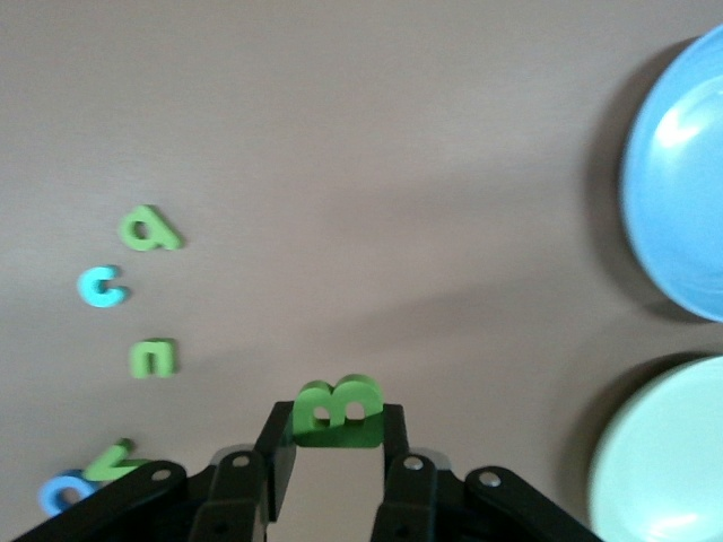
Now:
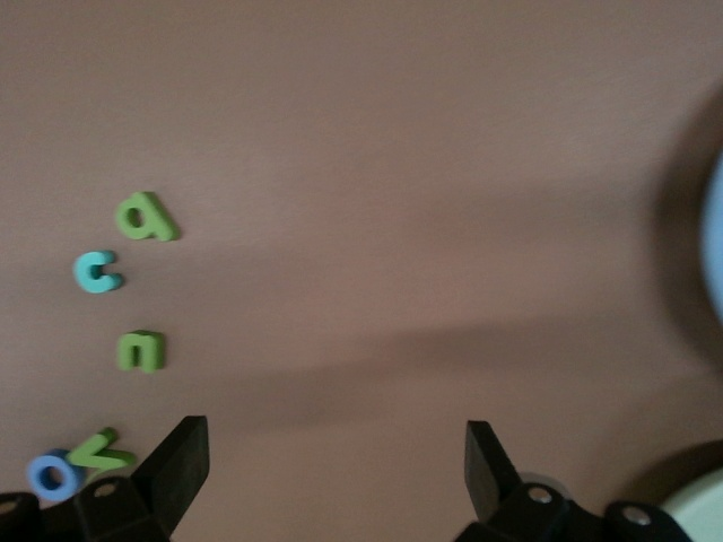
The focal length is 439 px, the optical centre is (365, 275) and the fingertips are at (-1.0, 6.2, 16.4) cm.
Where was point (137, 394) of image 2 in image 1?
[151, 401]
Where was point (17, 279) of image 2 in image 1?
[15, 302]
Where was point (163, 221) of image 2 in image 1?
[168, 232]
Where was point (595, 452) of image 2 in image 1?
[557, 386]
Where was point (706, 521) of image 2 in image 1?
[643, 431]
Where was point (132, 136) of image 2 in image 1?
[130, 152]
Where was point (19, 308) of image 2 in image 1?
[20, 332]
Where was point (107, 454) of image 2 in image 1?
[126, 464]
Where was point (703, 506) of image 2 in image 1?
[640, 416]
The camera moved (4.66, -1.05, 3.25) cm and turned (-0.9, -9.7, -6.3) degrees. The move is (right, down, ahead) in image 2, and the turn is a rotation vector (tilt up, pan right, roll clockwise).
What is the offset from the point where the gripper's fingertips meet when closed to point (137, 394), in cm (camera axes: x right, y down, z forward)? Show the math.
In image 1: (151, 401)
Lens distortion: small
Corrected for the turn = (151, 401) rotated by (0.9, 9.7, 6.3) degrees = (226, 367)
Disparity in x = 226 − 137 = 89 px
Pixels from centre = 226 − 365 = -139 px
Depth = (focal length × move right − pixels from centre × move ahead) / disparity = (439 × 4.66 − (-139) × 3.25) / 89 = (2045.74 − (-451.75)) / 89 = 2497.49 / 89 = 28.1 cm
Right of the camera = (x − centre x) × depth / focal length = (137 − 365) × 28.1 / 439 = -14.6 cm
Down from the camera = (y − centre y) × depth / focal length = (394 − 275) × 28.1 / 439 = 7.6 cm
Offset = (right, down, depth) − fingertips = (-14.6, 7.6, 28.1) − (-1.0, 6.2, 16.4) = (-13.6, 1.4, 11.7) cm
Is that point where the fingertips would close? no
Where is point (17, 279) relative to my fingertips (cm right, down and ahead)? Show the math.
In image 1: (15, 302)
Lens distortion: small
Corrected for the turn = (15, 302) rotated by (0.9, 9.7, 6.3) degrees = (123, 262)
Disparity in x = 123 − 17 = 106 px
Pixels from centre = 123 − 365 = -242 px
Depth = (focal length × move right − pixels from centre × move ahead) / disparity = (439 × 4.66 − (-242) × 3.25) / 106 = (2045.74 − (-786.5)) / 106 = 2832.24 / 106 = 26.7 cm
Right of the camera ≈ -21.4 cm
Down from the camera ≈ 0.2 cm
Offset = (right, down, depth) − fingertips = (-21.4, 0.2, 26.7) − (-1.0, 6.2, 16.4) = (-20.4, -6.0, 10.3) cm
Is that point where the fingertips would close? no
